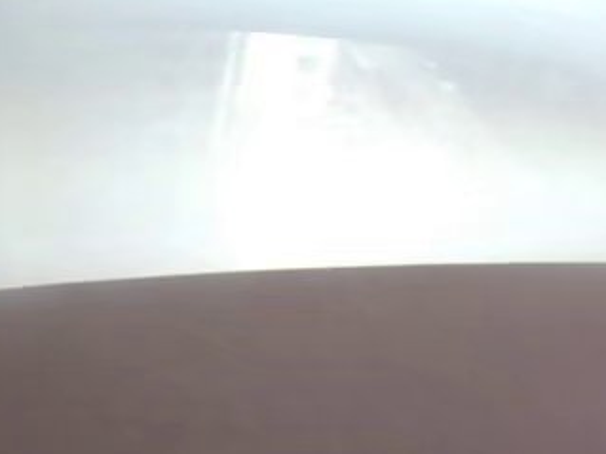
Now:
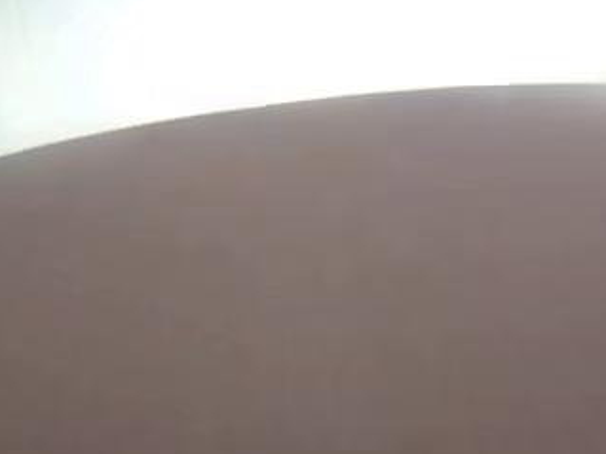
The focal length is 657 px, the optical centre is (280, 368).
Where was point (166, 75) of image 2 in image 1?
[169, 217]
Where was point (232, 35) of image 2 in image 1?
[239, 185]
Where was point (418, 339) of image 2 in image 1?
out of view
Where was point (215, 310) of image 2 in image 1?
out of view
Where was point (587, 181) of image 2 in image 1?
[566, 366]
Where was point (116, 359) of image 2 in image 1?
out of view
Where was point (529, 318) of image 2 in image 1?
out of view
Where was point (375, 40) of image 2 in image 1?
[373, 202]
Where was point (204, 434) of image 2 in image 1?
out of view
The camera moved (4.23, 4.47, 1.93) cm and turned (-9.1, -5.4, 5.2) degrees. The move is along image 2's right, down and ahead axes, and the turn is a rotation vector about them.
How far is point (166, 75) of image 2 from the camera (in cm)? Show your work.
In image 1: (169, 217)
Lens distortion: too large to triangulate
Depth by eye ≈ 57.6 cm
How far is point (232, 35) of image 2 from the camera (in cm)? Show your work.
In image 1: (239, 185)
Lens distortion: too large to triangulate
Depth by eye ≈ 56.2 cm
